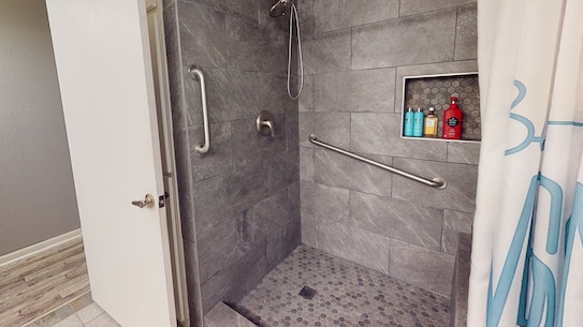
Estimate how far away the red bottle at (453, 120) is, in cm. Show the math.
Endpoints: (454, 95), (451, 139)
Physical span ~ 24.8 cm
Apparent span = sqrt((454 - 451)**2 + (139 - 95)**2) = 44 px
Focal length ~ 240 px
Distance from the camera = focal length * physical span / apparent span = 240 * 24.8 / 44 = 135.3 cm
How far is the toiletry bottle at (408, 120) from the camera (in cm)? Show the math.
Endpoints: (409, 107), (407, 137)
Physical span ~ 18.4 cm
Apparent span = sqrt((409 - 407)**2 + (137 - 107)**2) = 30 px
Distance from the camera = focal length * physical span / apparent span = 240 * 18.4 / 30 = 147.2 cm
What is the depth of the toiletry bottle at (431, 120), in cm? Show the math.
Endpoints: (431, 106), (430, 137)
Physical span ~ 18.7 cm
Apparent span = sqrt((431 - 430)**2 + (137 - 106)**2) = 31 px
Distance from the camera = focal length * physical span / apparent span = 240 * 18.7 / 31 = 144.8 cm
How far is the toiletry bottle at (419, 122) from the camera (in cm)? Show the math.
Endpoints: (419, 107), (417, 137)
Physical span ~ 17.8 cm
Apparent span = sqrt((419 - 417)**2 + (137 - 107)**2) = 30 px
Distance from the camera = focal length * physical span / apparent span = 240 * 17.8 / 30 = 142.4 cm
